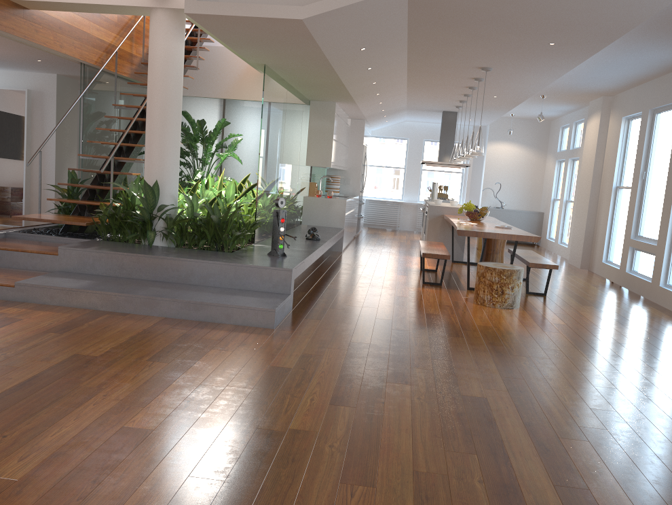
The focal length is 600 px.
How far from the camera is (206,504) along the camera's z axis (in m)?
2.12

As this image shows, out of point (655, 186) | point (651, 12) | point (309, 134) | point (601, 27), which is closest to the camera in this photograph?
point (651, 12)

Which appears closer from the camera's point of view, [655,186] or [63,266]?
[63,266]

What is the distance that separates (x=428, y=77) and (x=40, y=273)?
17.0 ft

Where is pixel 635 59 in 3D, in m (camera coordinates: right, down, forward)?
(3.32, -2.14, 6.67)

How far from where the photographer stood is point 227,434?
2690 millimetres

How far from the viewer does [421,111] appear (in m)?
11.6

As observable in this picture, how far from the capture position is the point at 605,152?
368 inches

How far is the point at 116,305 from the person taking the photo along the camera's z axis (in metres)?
4.66

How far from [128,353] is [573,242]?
8334 mm

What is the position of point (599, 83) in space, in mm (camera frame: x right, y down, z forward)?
(3638, -2322, 8304)

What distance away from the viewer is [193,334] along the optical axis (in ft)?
13.8

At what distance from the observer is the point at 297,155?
28.2ft

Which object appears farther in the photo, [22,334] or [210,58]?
[210,58]

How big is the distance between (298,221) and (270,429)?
652 cm

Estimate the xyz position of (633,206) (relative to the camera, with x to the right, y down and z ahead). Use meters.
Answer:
(3.95, -0.61, 7.97)

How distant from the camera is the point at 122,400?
9.76 ft

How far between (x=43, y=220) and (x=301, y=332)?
3.08 metres

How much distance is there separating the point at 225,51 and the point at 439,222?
14.5 feet

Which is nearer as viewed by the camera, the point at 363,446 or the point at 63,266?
the point at 363,446

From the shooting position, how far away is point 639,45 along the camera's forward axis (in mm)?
6036

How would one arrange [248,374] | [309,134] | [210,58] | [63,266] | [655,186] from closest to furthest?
1. [248,374]
2. [63,266]
3. [655,186]
4. [309,134]
5. [210,58]

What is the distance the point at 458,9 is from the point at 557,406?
3.05 metres
